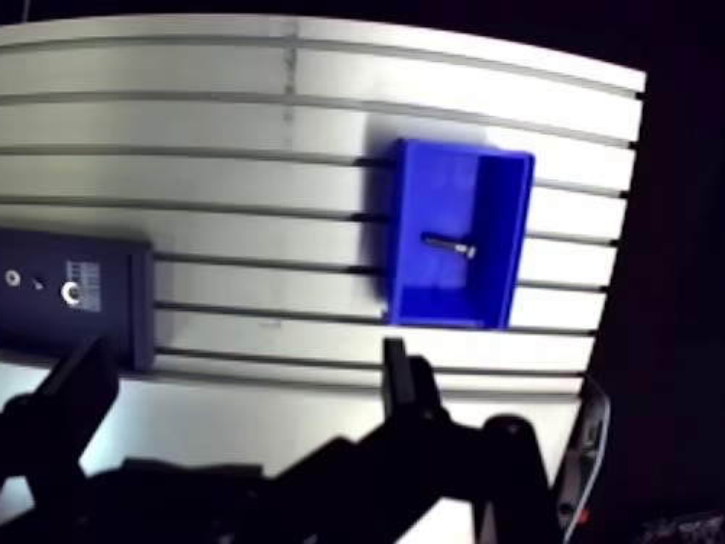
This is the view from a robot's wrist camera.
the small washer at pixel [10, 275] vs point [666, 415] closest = the small washer at pixel [10, 275]
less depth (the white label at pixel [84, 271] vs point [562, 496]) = the white label at pixel [84, 271]
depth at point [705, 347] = 65.4in
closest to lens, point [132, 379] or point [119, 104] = point [119, 104]
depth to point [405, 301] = 19.7in
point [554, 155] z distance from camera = 19.1in
